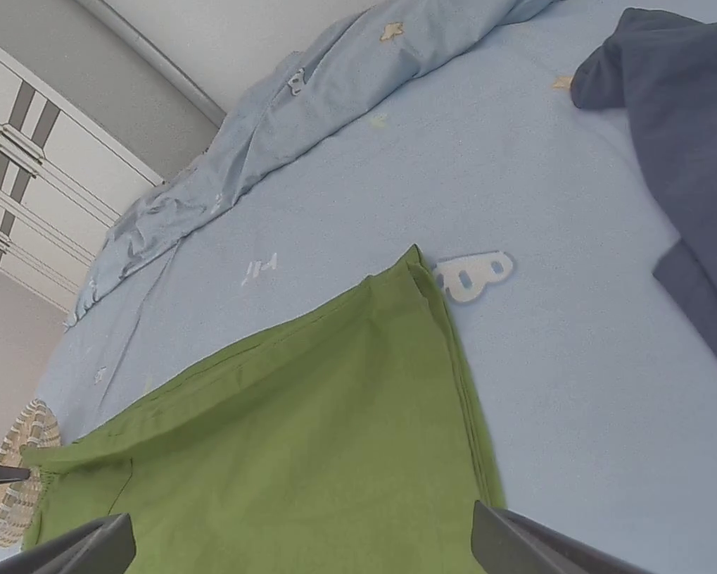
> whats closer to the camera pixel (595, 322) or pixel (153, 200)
pixel (595, 322)
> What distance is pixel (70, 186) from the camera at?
123.2 centimetres
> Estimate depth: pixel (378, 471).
16.3 centimetres
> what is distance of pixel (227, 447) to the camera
21.7 centimetres
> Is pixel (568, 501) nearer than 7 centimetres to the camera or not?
no
